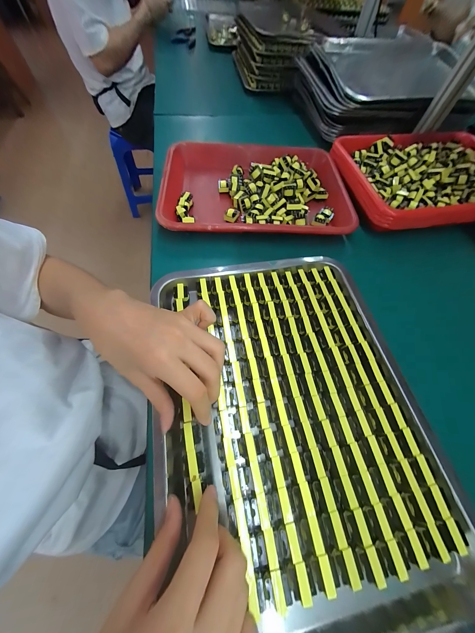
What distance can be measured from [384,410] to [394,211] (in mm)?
313

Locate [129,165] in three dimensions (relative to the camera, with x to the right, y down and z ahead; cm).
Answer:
(-73.1, -102.5, 147.3)

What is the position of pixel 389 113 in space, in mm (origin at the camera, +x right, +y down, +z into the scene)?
(326, -434, 464)

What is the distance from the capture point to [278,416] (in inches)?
9.13

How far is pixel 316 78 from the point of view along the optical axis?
52.0 cm

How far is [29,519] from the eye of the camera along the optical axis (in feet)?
0.61

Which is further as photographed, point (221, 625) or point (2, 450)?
point (2, 450)

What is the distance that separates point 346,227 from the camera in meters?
0.35

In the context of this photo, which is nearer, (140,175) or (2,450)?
(2,450)

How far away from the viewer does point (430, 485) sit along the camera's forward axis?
0.685ft

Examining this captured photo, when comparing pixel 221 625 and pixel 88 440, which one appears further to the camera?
pixel 88 440

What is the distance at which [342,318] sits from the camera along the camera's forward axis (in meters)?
0.29

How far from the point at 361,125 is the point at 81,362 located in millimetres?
721

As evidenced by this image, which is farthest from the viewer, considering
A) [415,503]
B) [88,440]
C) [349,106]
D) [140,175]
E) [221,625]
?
[140,175]

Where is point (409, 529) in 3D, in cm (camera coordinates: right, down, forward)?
(15.2, 18.8, 19.2)

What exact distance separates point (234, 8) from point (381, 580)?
172.8cm

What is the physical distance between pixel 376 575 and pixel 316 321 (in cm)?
23.4

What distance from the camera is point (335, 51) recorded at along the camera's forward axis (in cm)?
55.3

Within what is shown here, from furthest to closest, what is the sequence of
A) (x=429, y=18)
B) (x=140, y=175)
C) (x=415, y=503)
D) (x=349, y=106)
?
(x=140, y=175)
(x=429, y=18)
(x=349, y=106)
(x=415, y=503)

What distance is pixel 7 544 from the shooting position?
0.558 ft

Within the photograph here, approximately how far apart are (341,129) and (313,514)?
701 mm

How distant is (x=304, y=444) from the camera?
0.22 m

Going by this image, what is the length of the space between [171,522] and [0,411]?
0.564ft
